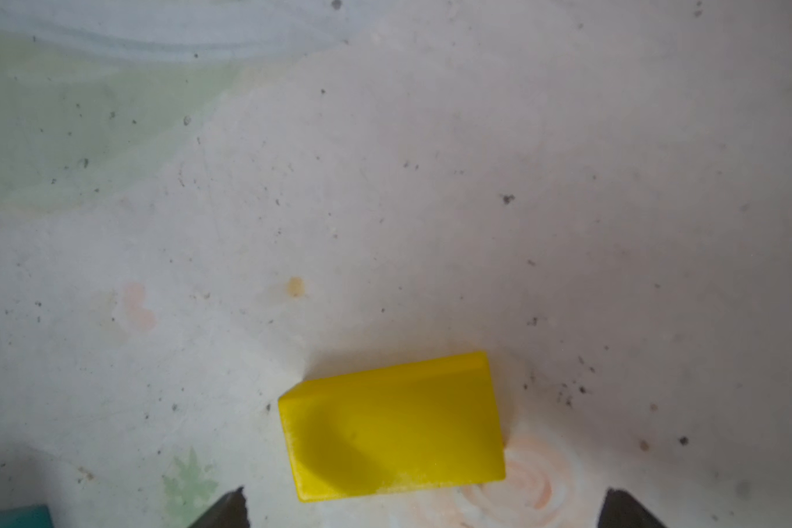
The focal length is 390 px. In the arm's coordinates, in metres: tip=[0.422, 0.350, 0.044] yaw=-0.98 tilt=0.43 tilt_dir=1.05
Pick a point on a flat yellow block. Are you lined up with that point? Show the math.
Flat yellow block: at (393, 426)
Going straight down, the gripper lands at: (428, 485)
Offset right in the picture ≈ -0.011 m
Offset up in the picture ≈ 0.014 m
Picture right, in the arm's axes = (cos(yaw), sin(yaw)) = (cos(-0.98), sin(-0.98)) = (0.557, -0.830)
Picture up, in the arm's axes = (-sin(yaw), cos(yaw)) = (0.830, 0.557)
Move = offset right × picture right + offset up × picture up = -0.011 × (0.557, -0.830) + 0.014 × (0.830, 0.557) = (0.005, 0.017) m
Goal = tip + move = (0.422, 0.350) + (0.005, 0.017) = (0.427, 0.367) m
Distance to move = √(0.005² + 0.017²) = 0.018 m
Lined up (within 0.02 m)? 0.018 < 0.02, so yes
